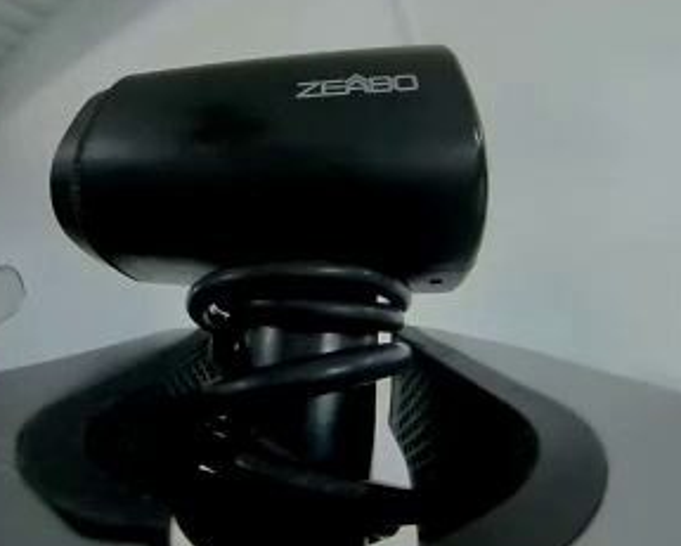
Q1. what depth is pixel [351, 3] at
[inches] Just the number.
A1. 30.1

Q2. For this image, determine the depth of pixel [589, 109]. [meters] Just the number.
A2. 0.641

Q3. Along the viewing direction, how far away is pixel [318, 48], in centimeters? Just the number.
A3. 82.0

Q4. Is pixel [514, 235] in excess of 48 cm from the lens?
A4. Yes.

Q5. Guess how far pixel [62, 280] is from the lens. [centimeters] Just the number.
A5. 139.6

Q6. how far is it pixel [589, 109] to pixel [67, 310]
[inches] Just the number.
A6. 78.5

